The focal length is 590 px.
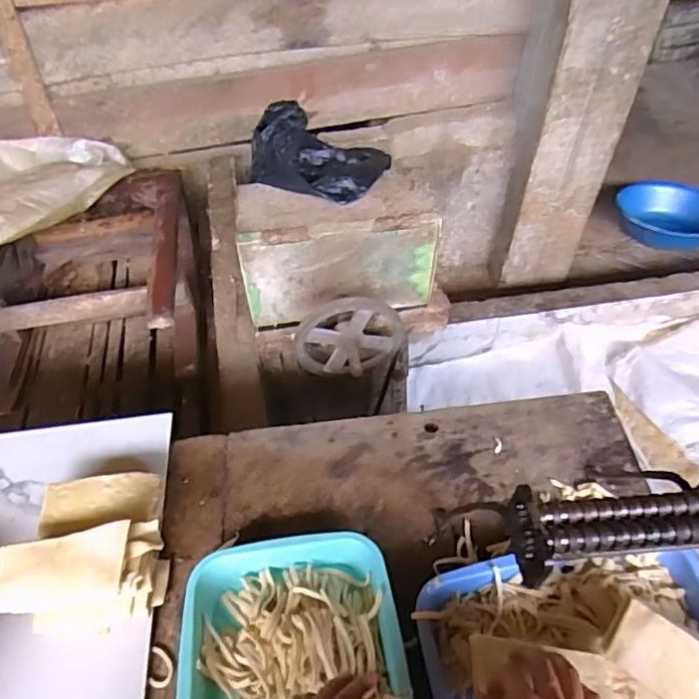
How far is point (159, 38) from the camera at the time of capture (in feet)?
4.812

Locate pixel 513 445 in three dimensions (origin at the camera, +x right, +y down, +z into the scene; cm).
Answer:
(21.7, 12.7, 78.4)

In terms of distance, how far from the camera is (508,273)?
80.45 inches

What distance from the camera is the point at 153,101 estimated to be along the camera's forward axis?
1.572 meters

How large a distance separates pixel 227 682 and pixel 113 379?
35.53 inches

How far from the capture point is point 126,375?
4.466 ft

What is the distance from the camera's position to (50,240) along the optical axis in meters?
1.576

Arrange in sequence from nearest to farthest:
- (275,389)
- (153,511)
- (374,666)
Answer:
1. (374,666)
2. (153,511)
3. (275,389)

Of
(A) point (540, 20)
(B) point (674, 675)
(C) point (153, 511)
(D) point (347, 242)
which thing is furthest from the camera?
(A) point (540, 20)

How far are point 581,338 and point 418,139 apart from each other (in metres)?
0.792

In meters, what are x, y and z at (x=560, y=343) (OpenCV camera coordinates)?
(0.658, -0.020, 1.855)

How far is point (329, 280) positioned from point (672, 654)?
0.758 metres

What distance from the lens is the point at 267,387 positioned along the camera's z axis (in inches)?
46.83

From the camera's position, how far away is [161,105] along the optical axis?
158.5 centimetres

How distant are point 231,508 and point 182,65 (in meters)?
1.248

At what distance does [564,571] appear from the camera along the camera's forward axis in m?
0.658

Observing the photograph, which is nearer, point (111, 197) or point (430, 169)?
point (111, 197)

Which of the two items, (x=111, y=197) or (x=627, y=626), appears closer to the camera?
(x=627, y=626)

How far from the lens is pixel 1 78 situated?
1.477 meters

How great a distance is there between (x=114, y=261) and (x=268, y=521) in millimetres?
1106

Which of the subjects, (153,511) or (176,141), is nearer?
(153,511)

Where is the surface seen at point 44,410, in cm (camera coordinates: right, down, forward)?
(-67.4, 13.5, 130.1)

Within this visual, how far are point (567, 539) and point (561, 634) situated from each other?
23.9 cm
